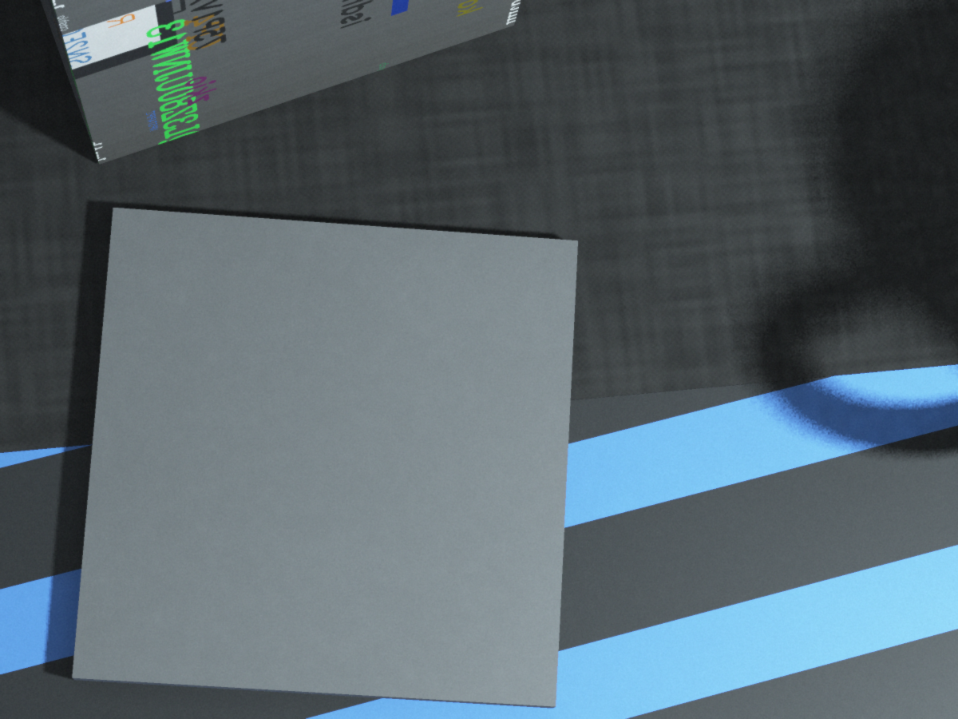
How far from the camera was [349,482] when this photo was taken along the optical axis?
0.502 metres

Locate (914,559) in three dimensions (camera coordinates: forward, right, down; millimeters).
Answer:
(514, 92, 42)

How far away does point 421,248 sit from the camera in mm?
512

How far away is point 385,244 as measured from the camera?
1.680 feet

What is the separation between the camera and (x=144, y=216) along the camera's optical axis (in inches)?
20.06

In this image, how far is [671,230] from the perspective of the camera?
1.718 ft

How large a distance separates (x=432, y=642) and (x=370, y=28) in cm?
12.6

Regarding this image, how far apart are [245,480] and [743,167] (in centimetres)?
12.8

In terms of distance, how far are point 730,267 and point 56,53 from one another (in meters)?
0.152

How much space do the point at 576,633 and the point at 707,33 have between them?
0.441 feet

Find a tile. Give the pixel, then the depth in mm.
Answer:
(329, 460), 502 mm

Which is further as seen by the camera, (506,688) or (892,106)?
(892,106)

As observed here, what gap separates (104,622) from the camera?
492 mm

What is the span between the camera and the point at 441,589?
49.9 centimetres

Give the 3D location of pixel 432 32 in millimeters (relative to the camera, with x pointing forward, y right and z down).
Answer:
(512, -10, -69)

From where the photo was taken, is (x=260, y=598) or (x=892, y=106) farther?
(x=892, y=106)

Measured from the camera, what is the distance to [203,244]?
509mm
